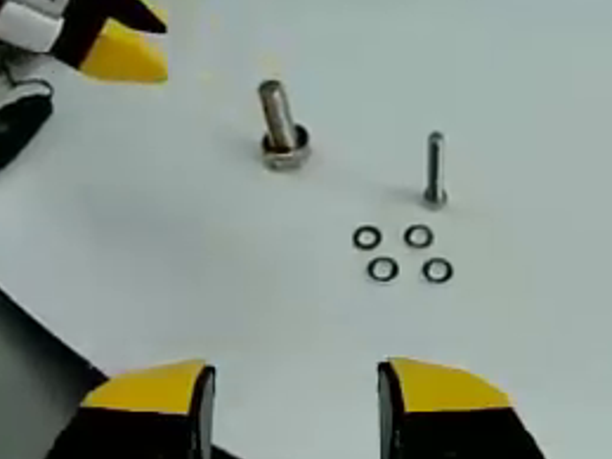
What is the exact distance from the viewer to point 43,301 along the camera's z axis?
331 millimetres

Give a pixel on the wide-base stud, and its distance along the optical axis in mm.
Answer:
(282, 124), 345 mm

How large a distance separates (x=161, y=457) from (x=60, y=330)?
279mm

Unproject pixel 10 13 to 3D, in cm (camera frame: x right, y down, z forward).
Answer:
(-13.6, -9.5, 18.4)

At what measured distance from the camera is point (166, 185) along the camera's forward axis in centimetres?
38.4

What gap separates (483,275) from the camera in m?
0.29

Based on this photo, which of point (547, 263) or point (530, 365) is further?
point (547, 263)

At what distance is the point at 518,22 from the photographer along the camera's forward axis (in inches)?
17.22

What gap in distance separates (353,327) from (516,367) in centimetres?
9.6

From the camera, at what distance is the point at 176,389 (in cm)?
9.7

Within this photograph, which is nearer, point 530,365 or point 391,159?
point 530,365

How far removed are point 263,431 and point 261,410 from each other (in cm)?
1.3

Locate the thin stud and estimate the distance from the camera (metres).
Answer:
(435,166), 0.299 metres

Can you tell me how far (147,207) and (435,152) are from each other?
0.22m

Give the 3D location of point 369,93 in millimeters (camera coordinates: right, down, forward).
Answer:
(55, -114, 409)

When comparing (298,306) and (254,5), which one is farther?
(254,5)

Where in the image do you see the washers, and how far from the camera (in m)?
[381,270], 0.305 m

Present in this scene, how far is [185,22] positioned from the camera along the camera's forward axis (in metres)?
0.55

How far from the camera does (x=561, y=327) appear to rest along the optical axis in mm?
258

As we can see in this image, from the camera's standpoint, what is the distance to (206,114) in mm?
431
